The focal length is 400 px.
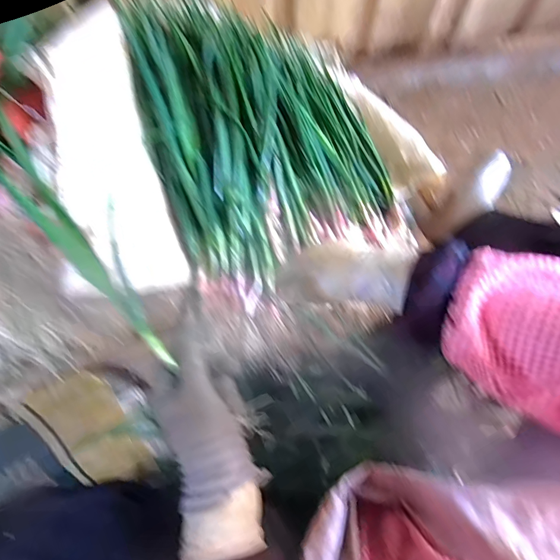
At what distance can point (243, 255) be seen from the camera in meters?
0.521

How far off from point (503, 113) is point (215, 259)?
0.927 meters

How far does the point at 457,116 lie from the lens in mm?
1024

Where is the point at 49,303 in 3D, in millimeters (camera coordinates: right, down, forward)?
(-244, 24, 426)

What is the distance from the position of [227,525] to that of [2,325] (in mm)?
297

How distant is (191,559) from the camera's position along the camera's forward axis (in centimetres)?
28.7

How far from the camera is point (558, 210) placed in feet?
2.728

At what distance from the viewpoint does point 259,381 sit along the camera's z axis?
0.575 m

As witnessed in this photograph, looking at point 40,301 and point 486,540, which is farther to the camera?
point 40,301

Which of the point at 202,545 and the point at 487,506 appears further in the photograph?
the point at 487,506

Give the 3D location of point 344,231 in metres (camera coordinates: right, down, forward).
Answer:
(0.086, -0.066, 0.538)

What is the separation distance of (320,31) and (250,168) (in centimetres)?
62.4

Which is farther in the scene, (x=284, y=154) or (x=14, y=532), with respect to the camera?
(x=284, y=154)

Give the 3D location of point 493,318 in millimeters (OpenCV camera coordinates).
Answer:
(168, 30, 314)

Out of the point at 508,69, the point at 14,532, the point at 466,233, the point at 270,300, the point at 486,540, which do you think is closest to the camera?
the point at 14,532

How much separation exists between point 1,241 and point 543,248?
682mm

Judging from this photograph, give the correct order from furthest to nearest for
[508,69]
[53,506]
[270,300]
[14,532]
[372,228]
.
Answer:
1. [508,69]
2. [372,228]
3. [270,300]
4. [53,506]
5. [14,532]

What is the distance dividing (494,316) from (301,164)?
33.8 cm

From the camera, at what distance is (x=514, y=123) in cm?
100.3

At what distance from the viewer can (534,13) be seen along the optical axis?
1.045 metres

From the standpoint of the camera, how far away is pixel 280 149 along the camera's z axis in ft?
1.781

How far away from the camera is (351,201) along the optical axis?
588 mm

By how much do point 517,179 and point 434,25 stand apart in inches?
17.65
